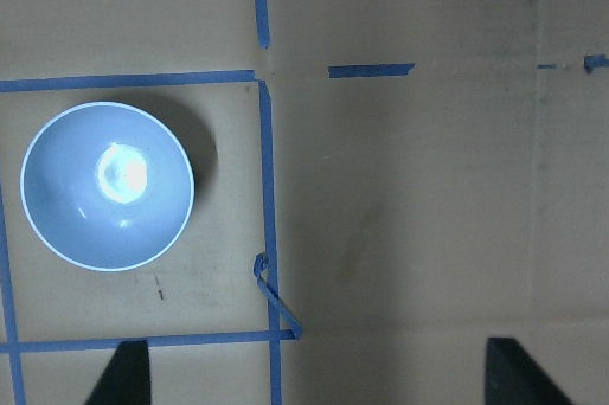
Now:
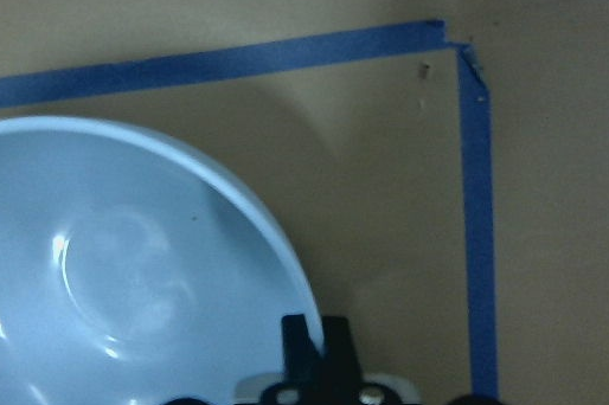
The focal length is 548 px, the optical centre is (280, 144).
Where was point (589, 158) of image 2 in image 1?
[309, 128]
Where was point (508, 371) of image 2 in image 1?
[279, 217]
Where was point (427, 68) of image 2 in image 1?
[248, 88]
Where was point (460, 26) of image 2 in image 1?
[260, 73]
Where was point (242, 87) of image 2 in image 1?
[176, 89]
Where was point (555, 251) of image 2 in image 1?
[296, 165]
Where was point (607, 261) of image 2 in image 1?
[317, 170]
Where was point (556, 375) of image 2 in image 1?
[298, 220]
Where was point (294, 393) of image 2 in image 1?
on the gripper
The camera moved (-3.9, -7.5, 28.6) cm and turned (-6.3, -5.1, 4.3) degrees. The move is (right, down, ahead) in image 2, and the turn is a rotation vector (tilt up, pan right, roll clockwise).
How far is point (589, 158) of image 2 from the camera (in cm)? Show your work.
Match in image 1: (309, 128)
Lens distortion: small
With the camera's turn undone = (309, 128) rotated by (6.3, 5.1, -4.3) degrees = (355, 63)
Shift in x = 355 - 589 = -234 px
Pixels from centre = 355 - 280 = 75 px
Depth = (focal length × move right - pixels from centre × move ahead) / shift = (548 × (-3.9) - 75 × 28.6) / (-234) = (-2137.2 - 2145) / (-234) = -4282.2 / (-234) = 18.3 cm
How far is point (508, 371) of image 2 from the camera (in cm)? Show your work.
Match in image 1: (279, 217)
Lens distortion: small
With the camera's turn undone = (279, 217) rotated by (6.3, 5.1, -4.3) degrees = (331, 155)
Shift in y = 155 - 371 = -216 px
Pixels from centre = 155 - 144 = 11 px
Depth = (focal length × move down - pixels from centre × move ahead) / shift = (548 × (-7.5) - 11 × 28.6) / (-216) = (-4110 - 314.6) / (-216) = -4424.6 / (-216) = 20.5 cm
